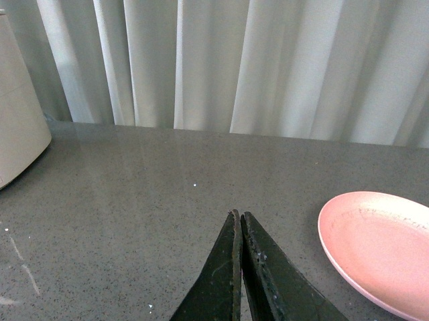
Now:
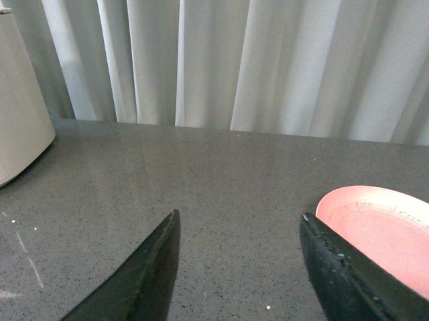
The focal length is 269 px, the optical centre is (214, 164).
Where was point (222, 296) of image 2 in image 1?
hidden
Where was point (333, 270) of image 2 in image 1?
on the gripper
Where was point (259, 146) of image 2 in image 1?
[259, 149]
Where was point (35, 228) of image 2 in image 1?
[29, 237]
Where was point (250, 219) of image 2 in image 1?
hidden
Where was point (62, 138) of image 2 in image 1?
[58, 142]
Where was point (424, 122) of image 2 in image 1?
[427, 124]
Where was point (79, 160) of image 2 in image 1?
[75, 165]
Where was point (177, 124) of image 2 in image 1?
[175, 127]
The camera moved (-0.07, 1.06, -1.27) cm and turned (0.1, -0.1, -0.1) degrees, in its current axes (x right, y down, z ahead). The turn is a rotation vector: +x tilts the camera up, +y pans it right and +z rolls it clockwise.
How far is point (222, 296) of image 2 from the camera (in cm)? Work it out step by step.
Match in image 1: hidden, so can't triangulate
Depth ≈ 32.5 cm
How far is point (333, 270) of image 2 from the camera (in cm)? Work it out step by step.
Match in image 1: it moves with the camera, so can't triangulate
Depth ≈ 7.6 cm
